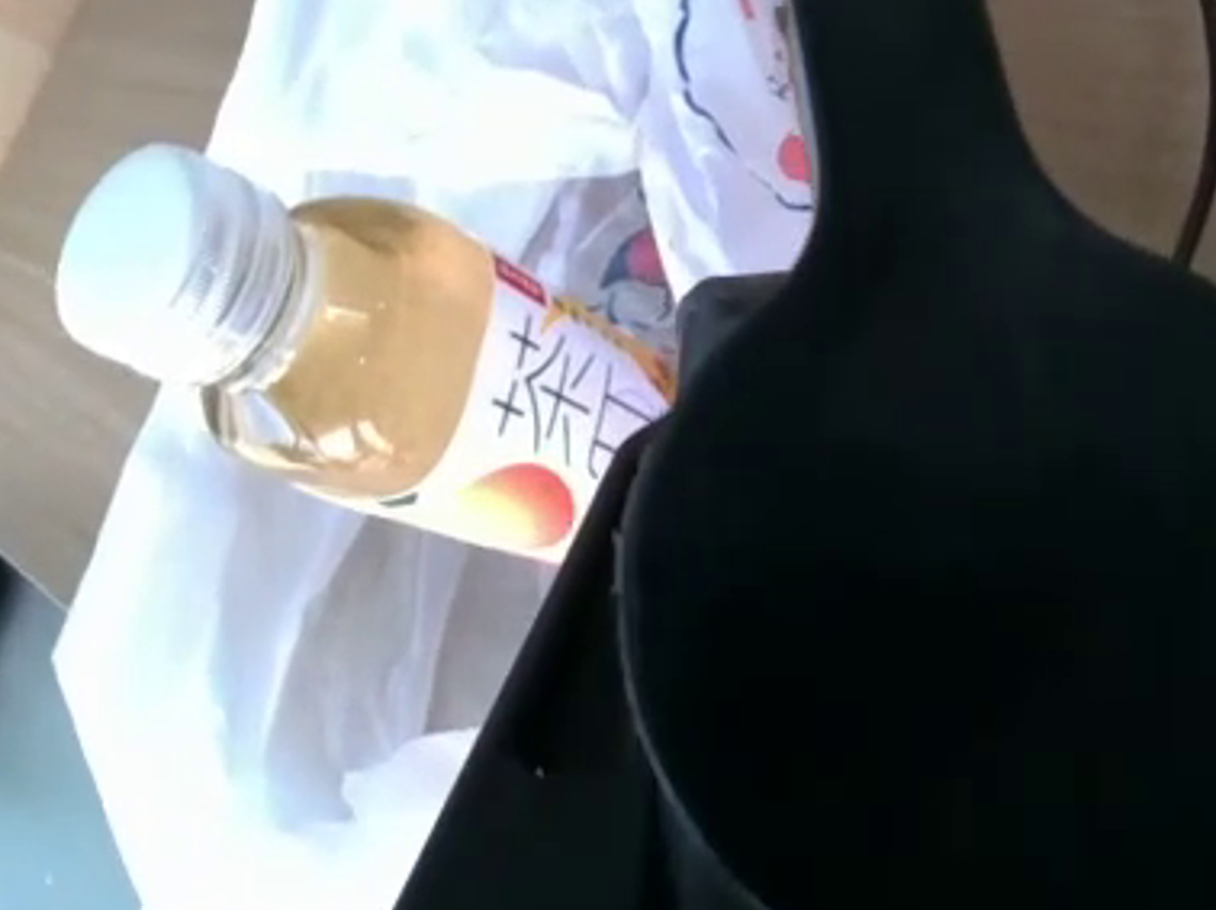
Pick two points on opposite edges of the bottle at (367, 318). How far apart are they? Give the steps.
Actual size ≈ 6.2 cm
Opposite edges: (287, 478), (421, 211)
Apparent size = √((421 − 287)² + (478 − 211)²) = 299 px
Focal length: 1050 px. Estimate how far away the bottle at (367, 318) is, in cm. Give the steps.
Distance from the camera = focal length × actual size ÷ apparent size = 1050 × 6.2 ÷ 299 = 21.8 cm
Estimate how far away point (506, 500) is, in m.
0.23
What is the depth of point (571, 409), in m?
0.24
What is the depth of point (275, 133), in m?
0.32
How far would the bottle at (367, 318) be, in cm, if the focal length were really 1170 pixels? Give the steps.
Distance from the camera = focal length × actual size ÷ apparent size = 1170 × 6.2 ÷ 299 = 24.3 cm
